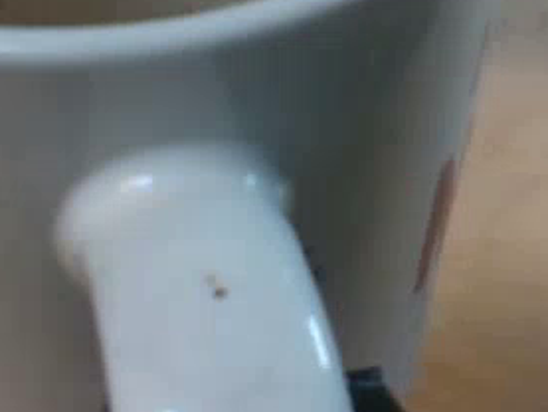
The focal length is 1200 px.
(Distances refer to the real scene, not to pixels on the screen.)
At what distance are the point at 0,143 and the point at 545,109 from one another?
328 mm

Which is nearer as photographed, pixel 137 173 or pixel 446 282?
pixel 137 173

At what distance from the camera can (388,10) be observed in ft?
0.32

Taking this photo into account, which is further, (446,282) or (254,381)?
(446,282)

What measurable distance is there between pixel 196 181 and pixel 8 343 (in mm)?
33

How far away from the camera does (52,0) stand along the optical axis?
17.0cm

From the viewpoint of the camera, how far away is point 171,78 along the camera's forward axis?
0.300 feet

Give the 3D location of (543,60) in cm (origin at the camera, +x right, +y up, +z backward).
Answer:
(9.1, 4.9, -41.5)

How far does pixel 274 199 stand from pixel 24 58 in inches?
0.94

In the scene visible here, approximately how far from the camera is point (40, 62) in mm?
88

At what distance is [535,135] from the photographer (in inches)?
15.55

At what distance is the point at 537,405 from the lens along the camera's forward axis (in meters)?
0.34

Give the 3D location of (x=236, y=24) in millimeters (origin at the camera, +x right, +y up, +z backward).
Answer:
(-3, 14, -91)

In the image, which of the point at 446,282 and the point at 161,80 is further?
the point at 446,282

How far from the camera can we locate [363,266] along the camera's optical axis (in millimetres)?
131

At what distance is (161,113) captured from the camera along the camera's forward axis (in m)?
0.09

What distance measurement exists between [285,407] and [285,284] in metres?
0.01
